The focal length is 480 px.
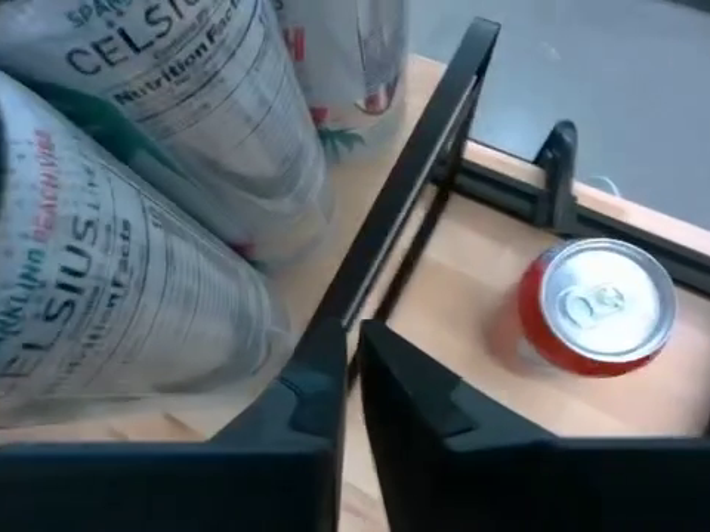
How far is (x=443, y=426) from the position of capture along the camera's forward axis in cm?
6.3

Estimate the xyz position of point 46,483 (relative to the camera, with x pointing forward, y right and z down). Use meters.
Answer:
(0.033, -0.022, 0.016)

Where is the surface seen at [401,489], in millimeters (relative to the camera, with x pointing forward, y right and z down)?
(76, 7, 35)

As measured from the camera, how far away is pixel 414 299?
347 millimetres

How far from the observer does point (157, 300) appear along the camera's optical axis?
0.150 meters

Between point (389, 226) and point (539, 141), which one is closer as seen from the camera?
point (389, 226)

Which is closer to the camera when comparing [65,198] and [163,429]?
[65,198]

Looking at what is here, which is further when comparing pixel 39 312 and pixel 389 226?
pixel 389 226

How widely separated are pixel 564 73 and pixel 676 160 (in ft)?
1.136

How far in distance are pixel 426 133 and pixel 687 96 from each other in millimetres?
1359

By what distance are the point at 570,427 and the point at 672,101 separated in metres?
1.236

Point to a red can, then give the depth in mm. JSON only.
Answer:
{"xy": [599, 308], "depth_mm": 217}

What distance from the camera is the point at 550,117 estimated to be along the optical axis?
4.152ft

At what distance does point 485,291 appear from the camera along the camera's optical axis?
0.343 m

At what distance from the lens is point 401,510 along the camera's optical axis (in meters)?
0.077

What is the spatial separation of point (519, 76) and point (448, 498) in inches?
55.89

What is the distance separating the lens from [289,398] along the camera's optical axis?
6.9 centimetres

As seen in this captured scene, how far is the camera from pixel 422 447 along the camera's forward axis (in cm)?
6.6
